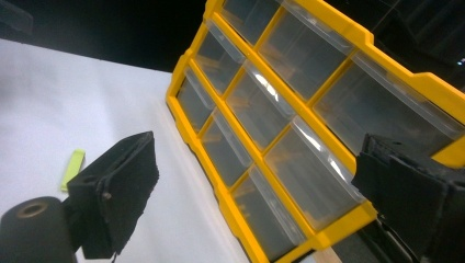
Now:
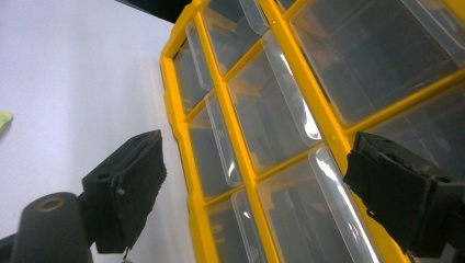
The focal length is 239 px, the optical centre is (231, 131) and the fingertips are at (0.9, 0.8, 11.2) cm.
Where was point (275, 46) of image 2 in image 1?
[253, 68]
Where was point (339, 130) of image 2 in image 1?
[303, 104]
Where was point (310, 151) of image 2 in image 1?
[291, 122]
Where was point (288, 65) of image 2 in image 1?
[265, 77]
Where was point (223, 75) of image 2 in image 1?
[220, 96]
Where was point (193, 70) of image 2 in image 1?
[196, 99]
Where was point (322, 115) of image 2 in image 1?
[292, 99]
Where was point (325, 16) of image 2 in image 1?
[278, 44]
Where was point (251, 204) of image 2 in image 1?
[263, 173]
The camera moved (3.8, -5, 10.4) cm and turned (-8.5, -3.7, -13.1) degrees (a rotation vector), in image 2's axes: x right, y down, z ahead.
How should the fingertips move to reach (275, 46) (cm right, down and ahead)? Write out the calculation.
Match in image 1: (253, 68)
Lens distortion: small
Without the rotation = (253, 68) rotated by (8.5, 3.7, 13.1) degrees = (289, 37)
Disparity in x = 289 − 275 = 14 px
Pixels from centre = 289 − 231 = 58 px
Depth = (focal length × move right − pixels from centre × move ahead) ÷ disparity = (239 × 3.8 − 58 × 10.4) ÷ 14 = (908.2 − 603.2) ÷ 14 = 305 ÷ 14 = 21.8 cm
Right of the camera = (x − centre x) × depth ÷ focal length = (275 − 231) × 21.8 ÷ 239 = 4.0 cm
Down from the camera = (y − centre y) × depth ÷ focal length = (46 − 131) × 21.8 ÷ 239 = -7.8 cm
From the fingertips = (right, down, depth) − fingertips = (4.0, -7.8, 21.8) − (0.9, 0.8, 11.2) = (3.1, -8.6, 10.6) cm
Would closing now pinch that exact spot? no
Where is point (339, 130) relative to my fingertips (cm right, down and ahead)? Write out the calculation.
Match in image 1: (303, 104)
Lens distortion: small
Without the rotation = (303, 104) rotated by (8.5, 3.7, 13.1) degrees = (331, 86)
Disparity in y = 86 − 130 = -44 px
Pixels from centre = 86 − 131 = -45 px
Depth = (focal length × move down − pixels from centre × move ahead) ÷ disparity = (239 × (-5) − (-45) × 10.4) ÷ (-44) = (-1195 − (-468)) ÷ (-44) = -727 ÷ (-44) = 16.5 cm
Right of the camera = (x − centre x) × depth ÷ focal length = (339 − 231) × 16.5 ÷ 239 = 7.5 cm
Down from the camera = (y − centre y) × depth ÷ focal length = (130 − 131) × 16.5 ÷ 239 = -0.1 cm
From the fingertips = (right, down, depth) − fingertips = (7.5, -0.1, 16.5) − (0.9, 0.8, 11.2) = (6.6, -0.9, 5.3) cm
Would closing now pinch that exact spot? no
